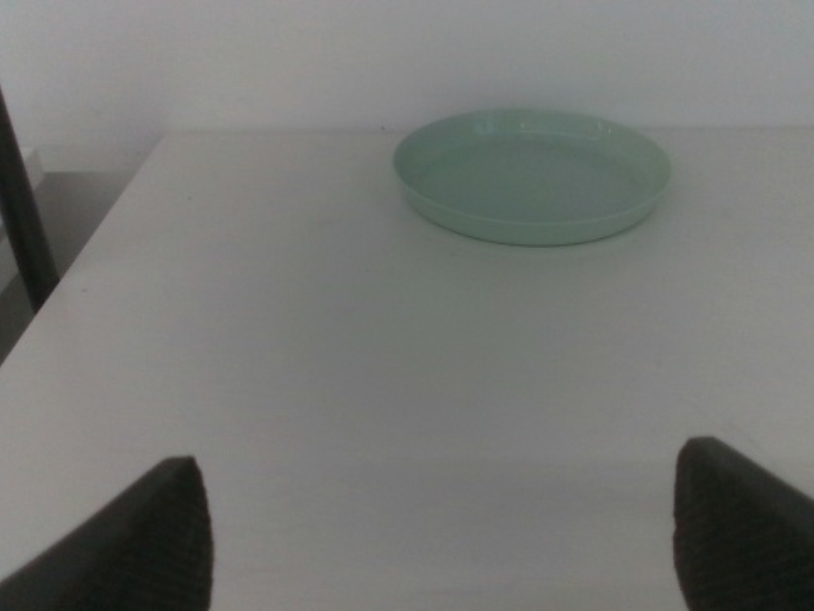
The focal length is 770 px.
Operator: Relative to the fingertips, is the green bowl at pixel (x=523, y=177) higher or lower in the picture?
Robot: Higher
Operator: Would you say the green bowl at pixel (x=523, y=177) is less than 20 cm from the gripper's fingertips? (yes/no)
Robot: No
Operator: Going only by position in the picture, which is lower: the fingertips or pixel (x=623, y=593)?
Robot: Pixel (x=623, y=593)
